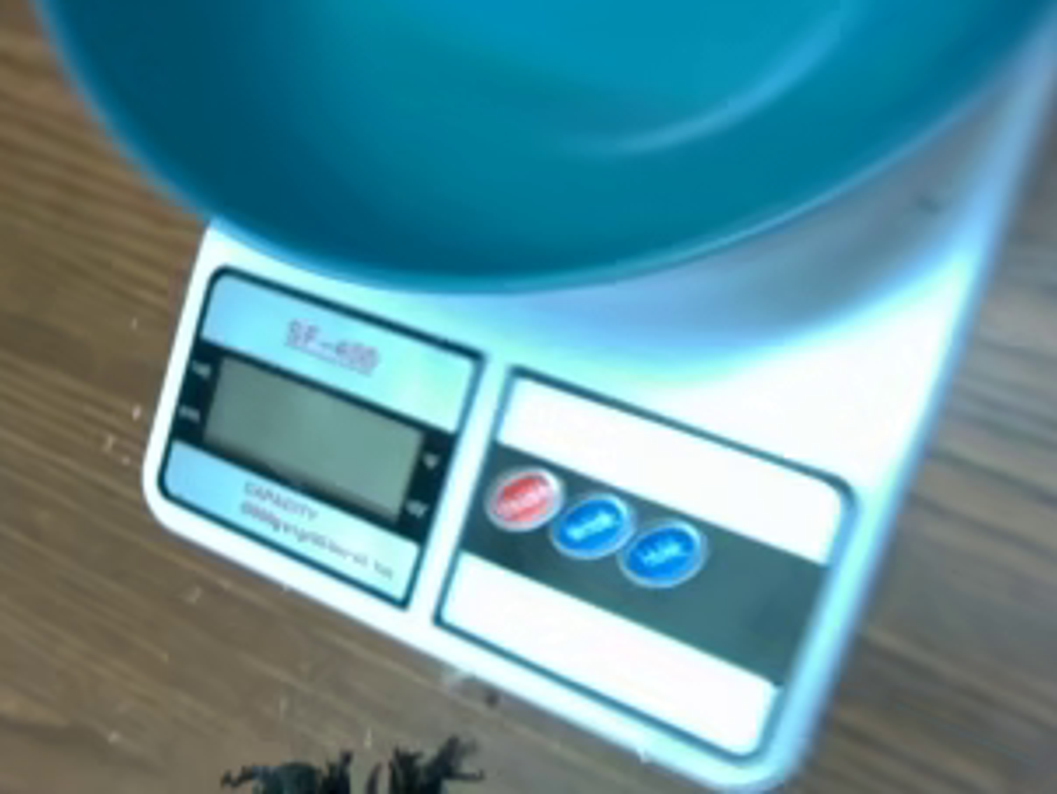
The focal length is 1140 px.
Prompt: Would you need to add to the display's x-coordinate to reach the centre's x?
(A) yes
(B) no
Response: (A)

Prompt: Would turning the camera right swing it toward or away from the display?
(A) away from
(B) toward
Response: (A)

